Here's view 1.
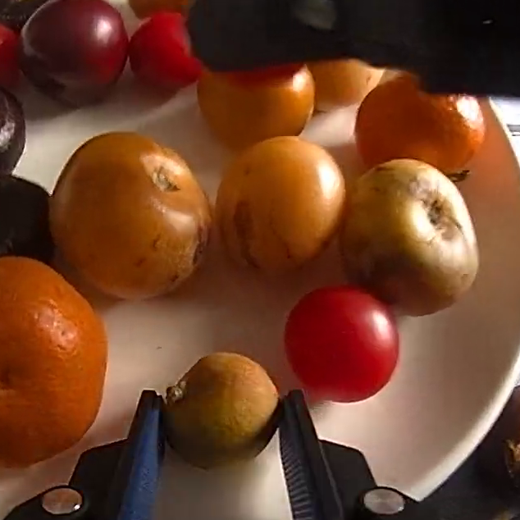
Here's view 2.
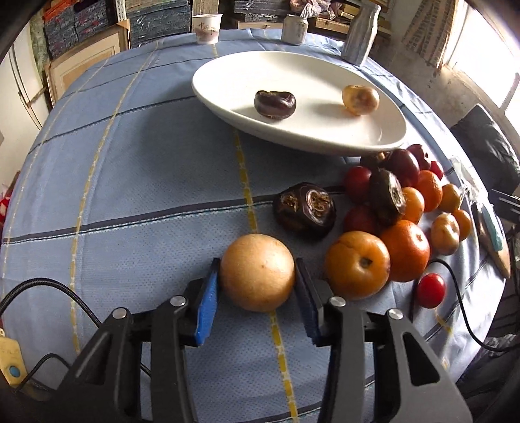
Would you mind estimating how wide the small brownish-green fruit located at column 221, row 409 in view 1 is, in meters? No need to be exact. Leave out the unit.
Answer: 0.03
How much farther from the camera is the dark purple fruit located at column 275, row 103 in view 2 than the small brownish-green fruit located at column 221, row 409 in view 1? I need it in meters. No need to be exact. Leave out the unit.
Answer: 0.05
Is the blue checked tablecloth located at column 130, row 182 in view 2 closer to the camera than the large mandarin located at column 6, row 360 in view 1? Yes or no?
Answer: No
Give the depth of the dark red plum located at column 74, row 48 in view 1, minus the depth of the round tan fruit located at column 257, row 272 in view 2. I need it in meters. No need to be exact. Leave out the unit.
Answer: 0.05
